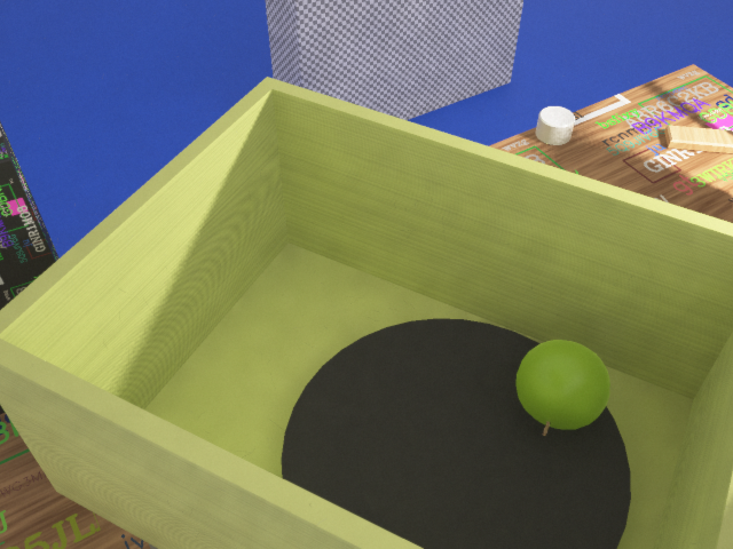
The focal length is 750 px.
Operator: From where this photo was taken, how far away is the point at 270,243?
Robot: 67.1 centimetres.
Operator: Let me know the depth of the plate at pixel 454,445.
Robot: 55.3 centimetres.
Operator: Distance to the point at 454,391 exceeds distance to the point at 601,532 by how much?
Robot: 8.8 centimetres.
